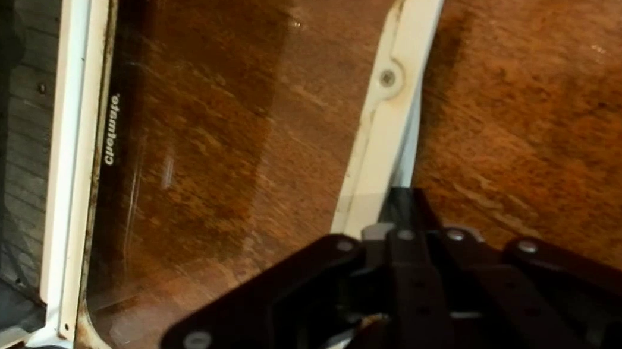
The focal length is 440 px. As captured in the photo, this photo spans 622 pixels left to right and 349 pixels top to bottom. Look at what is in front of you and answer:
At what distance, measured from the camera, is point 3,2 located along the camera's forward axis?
0.827 feet

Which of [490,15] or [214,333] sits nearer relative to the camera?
[214,333]

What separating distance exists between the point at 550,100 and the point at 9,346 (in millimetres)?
285

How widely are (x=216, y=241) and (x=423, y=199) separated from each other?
12.4cm

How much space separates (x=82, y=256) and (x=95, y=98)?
88 millimetres

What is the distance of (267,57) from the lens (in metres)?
0.207

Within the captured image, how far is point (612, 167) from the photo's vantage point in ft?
0.508

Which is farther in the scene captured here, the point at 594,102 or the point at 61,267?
the point at 61,267

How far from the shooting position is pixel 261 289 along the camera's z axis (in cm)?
10.2

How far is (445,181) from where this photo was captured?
18.0 centimetres

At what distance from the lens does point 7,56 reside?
0.844 feet

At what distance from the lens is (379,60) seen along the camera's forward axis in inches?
6.02

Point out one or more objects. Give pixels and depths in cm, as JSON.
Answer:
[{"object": "screw", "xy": [388, 79], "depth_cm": 15.4}, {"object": "pale door handle", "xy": [374, 133], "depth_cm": 15.7}]

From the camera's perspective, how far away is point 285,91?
20.5cm

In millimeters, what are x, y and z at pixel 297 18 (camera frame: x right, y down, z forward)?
(-6, -71, 198)

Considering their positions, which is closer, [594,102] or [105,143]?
[594,102]

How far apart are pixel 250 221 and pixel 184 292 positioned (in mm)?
64

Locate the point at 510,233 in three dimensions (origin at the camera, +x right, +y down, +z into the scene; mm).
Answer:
(80, 24, 172)
